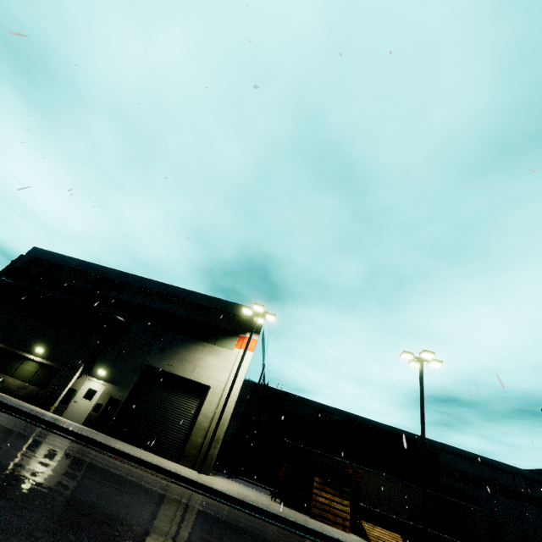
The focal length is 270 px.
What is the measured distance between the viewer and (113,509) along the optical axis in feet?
15.4

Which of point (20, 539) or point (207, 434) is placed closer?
point (20, 539)

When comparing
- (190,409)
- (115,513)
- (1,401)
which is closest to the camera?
(115,513)

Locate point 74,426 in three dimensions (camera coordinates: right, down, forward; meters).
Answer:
(-9.94, 7.88, 13.73)

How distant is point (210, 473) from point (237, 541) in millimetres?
11791

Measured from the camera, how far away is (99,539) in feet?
11.2

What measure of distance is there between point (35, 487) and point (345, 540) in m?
10.8

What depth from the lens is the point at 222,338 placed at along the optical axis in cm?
2061

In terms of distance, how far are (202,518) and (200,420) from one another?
11654 millimetres

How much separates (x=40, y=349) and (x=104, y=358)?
4810 mm

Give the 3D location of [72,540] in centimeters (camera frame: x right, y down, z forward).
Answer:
(-228, 310, 312)

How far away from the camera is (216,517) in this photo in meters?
7.19

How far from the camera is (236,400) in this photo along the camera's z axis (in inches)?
703

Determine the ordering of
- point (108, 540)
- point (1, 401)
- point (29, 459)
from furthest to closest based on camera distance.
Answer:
point (1, 401) → point (29, 459) → point (108, 540)

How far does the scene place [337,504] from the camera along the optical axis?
1397cm

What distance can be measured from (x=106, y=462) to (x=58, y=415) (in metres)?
12.0

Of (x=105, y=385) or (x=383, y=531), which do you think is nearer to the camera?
(x=383, y=531)

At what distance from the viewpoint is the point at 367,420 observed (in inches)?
1442

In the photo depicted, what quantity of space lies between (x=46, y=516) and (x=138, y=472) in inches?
290

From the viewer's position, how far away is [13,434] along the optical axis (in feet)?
25.4

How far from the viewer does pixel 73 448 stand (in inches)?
361

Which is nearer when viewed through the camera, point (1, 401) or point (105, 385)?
point (1, 401)

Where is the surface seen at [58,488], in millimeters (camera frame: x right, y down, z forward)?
(-3679, 3767, 4699)
